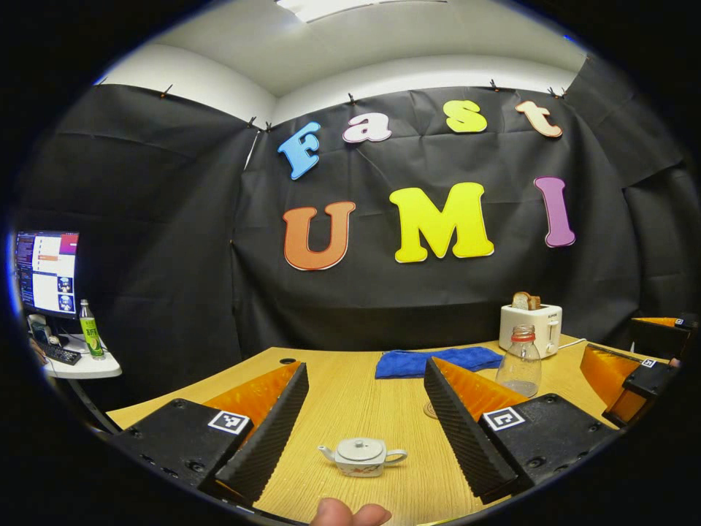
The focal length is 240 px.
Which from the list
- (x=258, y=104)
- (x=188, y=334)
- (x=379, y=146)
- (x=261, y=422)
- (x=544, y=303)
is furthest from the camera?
(x=258, y=104)

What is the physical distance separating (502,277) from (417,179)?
470 millimetres

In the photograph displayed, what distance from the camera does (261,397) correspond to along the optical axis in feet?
0.313

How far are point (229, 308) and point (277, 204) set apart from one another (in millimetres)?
524

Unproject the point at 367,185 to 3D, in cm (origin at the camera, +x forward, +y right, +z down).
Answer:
(80.5, 5.9, -32.2)

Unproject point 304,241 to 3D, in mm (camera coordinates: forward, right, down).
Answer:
(829, -170, -89)

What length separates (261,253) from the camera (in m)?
0.856

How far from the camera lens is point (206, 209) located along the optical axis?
82.2cm

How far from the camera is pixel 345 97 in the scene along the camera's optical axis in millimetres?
1038

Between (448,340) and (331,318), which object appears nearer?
(448,340)

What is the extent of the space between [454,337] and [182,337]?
94.7cm

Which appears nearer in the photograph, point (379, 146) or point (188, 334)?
point (188, 334)

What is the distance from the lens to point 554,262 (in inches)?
20.99

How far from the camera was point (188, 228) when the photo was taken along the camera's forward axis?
0.745 m

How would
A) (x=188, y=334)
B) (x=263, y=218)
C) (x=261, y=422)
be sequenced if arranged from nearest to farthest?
(x=261, y=422) → (x=188, y=334) → (x=263, y=218)

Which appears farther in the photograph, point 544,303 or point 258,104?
point 258,104

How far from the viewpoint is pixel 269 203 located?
36.60 inches

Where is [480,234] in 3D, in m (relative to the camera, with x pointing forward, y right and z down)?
(0.634, 0.402, -0.102)

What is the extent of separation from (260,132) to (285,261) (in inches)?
38.26

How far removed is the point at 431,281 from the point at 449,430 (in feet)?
2.022

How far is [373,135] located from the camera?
0.830 m

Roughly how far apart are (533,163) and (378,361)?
0.947m

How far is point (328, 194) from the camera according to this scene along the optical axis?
85.6 cm
